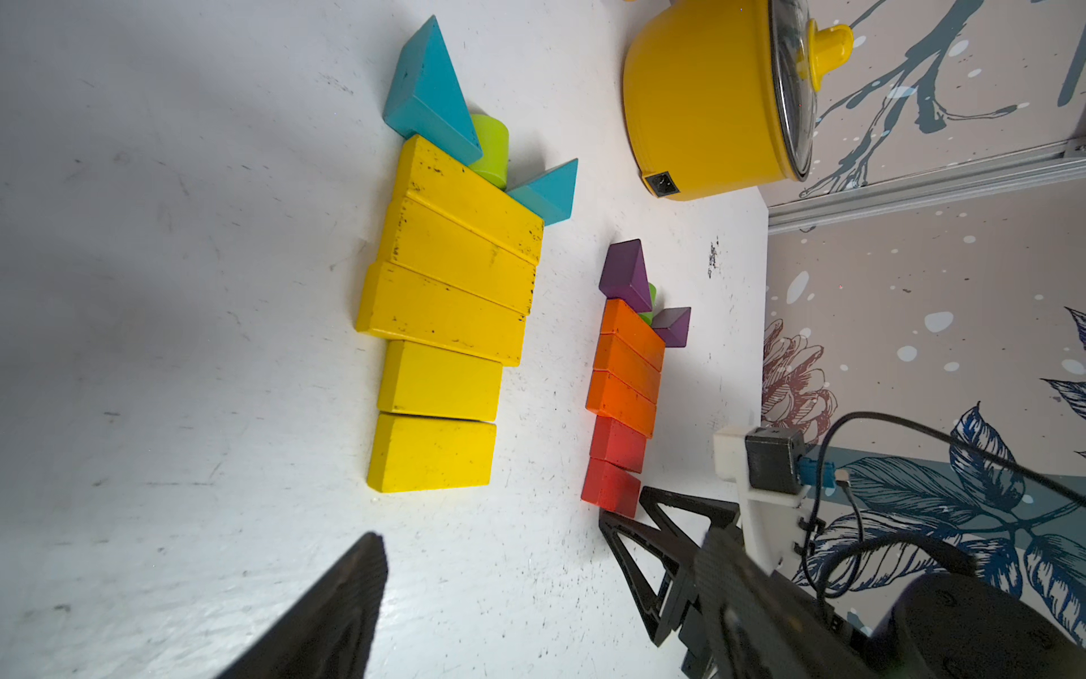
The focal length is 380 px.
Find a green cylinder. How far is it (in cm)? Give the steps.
Position in the image: (492, 166)
Edge pixels: (488, 180), (490, 117)
Span in pixels = √((490 − 488)² + (180 − 117)²) = 63 px
Physical span ≈ 3.2 cm
Distance from the camera = focal length × physical span ÷ span in pixels = 380 × 3.2 ÷ 63 = 19.3 cm
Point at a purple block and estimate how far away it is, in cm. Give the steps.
Position in the image: (624, 281)
Edge pixels: (615, 243), (627, 303)
Span in pixels = √((627 − 615)² + (303 − 243)²) = 61 px
Physical span ≈ 4.8 cm
Distance from the camera = focal length × physical span ÷ span in pixels = 380 × 4.8 ÷ 61 = 29.9 cm
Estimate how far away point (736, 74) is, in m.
0.272
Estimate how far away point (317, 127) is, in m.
0.160
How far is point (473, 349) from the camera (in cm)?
19.7
